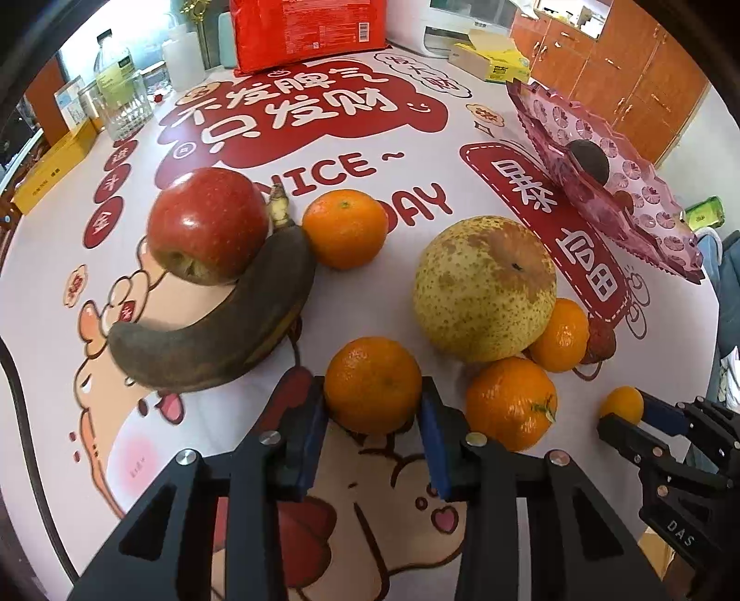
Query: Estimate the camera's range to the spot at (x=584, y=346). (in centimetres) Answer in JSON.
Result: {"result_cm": 11.9}
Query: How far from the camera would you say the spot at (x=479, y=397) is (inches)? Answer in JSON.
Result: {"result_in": 4.4}
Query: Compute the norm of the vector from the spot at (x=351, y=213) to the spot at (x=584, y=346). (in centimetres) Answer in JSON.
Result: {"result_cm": 14.1}
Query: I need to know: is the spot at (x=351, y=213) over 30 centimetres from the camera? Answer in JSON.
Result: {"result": false}
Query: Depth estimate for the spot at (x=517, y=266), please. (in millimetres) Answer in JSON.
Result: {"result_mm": 100}
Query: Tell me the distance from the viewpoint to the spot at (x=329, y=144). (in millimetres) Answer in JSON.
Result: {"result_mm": 207}
